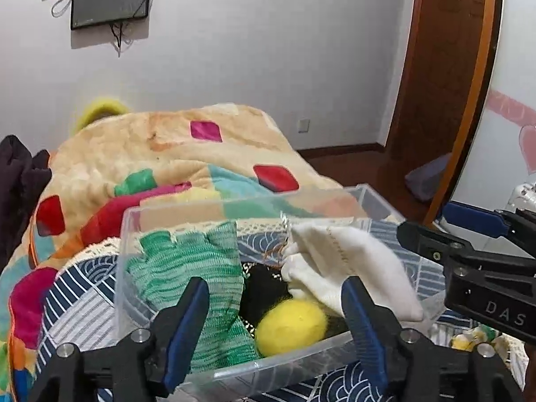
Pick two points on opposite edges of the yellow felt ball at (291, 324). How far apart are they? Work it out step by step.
Real size ≈ 4.6 cm
Edge pixels: (254, 334), (326, 316)
Apparent size = √((326 - 254)² + (334 - 316)²) = 74 px
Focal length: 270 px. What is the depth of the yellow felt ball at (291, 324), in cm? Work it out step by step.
Distance = focal length × real size / apparent size = 270 × 4.6 / 74 = 16.8 cm
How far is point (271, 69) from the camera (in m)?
1.466
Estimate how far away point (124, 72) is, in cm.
108.4
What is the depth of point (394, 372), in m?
0.064
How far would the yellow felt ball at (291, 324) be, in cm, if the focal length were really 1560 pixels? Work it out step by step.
Distance = focal length × real size / apparent size = 1560 × 4.6 / 74 = 97.0 cm
